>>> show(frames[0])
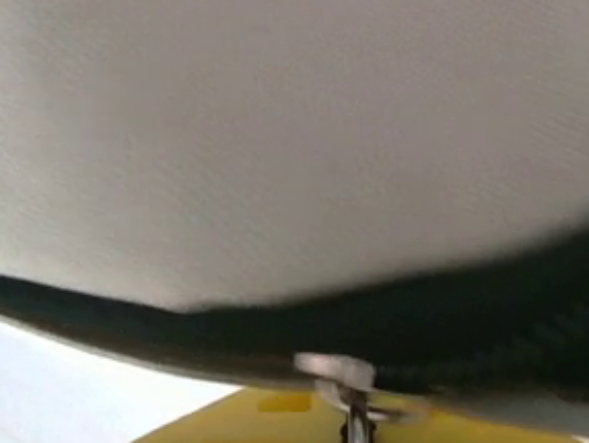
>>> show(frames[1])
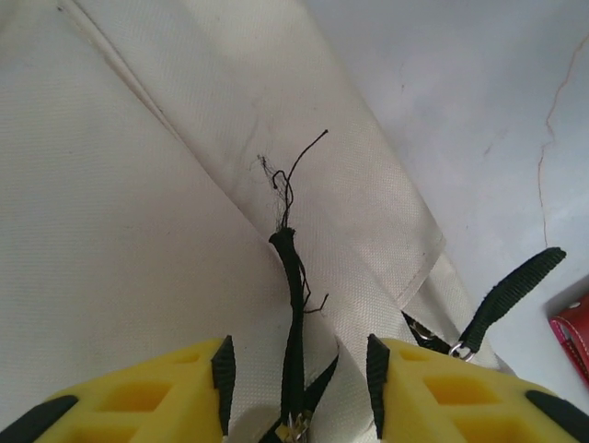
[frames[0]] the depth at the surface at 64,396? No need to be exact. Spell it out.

twenty-two centimetres

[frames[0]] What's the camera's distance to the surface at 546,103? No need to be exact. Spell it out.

fourteen centimetres

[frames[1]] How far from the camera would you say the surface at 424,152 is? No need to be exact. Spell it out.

twenty centimetres

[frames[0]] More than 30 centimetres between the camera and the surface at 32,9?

no

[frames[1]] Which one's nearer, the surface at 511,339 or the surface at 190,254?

the surface at 190,254

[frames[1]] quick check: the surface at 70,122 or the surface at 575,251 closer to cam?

the surface at 70,122

